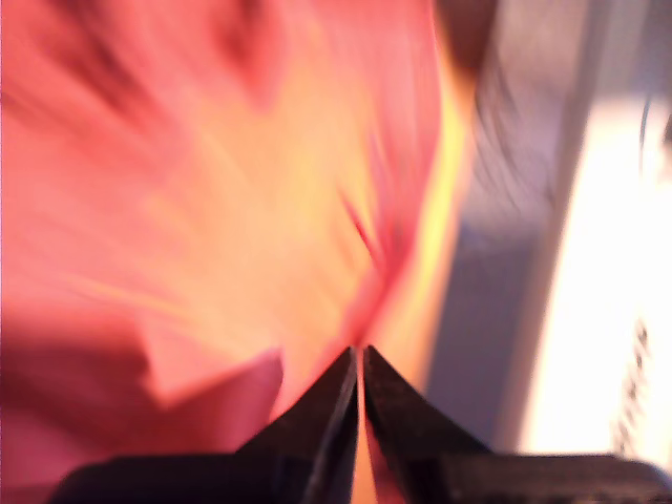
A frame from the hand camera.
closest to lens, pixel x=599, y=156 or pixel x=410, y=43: Pixel x=410, y=43.
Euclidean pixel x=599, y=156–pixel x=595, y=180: 1.4 cm.
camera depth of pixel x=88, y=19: 18.0 cm.
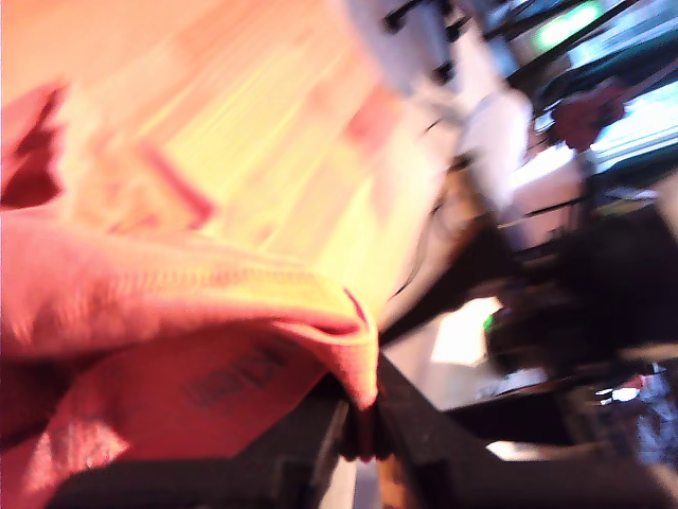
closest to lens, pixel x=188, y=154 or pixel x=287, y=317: Pixel x=287, y=317.
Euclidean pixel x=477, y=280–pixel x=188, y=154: 21.5 cm.
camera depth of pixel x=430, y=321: 20.9 cm.
